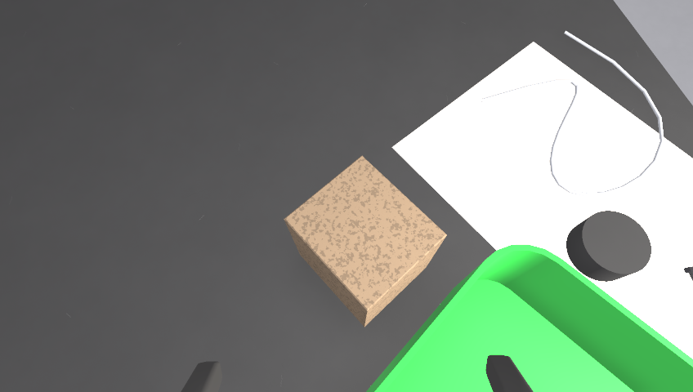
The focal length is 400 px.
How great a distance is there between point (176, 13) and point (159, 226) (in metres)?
0.270

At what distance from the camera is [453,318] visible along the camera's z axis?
0.329 metres

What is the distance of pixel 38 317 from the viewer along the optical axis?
33.9 centimetres

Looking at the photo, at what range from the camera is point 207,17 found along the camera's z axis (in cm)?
47.6

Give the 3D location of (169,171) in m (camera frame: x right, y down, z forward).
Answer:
(-0.172, -0.024, 0.393)

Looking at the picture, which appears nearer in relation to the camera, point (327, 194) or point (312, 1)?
point (327, 194)

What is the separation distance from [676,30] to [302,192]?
1670mm

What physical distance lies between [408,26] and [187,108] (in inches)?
10.28

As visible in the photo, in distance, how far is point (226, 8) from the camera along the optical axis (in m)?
0.481

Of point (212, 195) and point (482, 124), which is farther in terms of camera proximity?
point (482, 124)

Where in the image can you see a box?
(364, 238)

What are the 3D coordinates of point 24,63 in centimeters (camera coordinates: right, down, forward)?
(-36.0, -14.9, 45.3)

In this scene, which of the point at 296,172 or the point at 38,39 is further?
the point at 38,39

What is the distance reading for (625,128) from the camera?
402 millimetres

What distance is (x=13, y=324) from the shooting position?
13.27 inches

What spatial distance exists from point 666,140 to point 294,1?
0.424 m

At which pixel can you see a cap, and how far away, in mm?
(608,246), 325 mm

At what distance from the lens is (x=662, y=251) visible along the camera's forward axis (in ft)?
1.151

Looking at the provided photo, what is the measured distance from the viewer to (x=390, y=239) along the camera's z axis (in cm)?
26.6
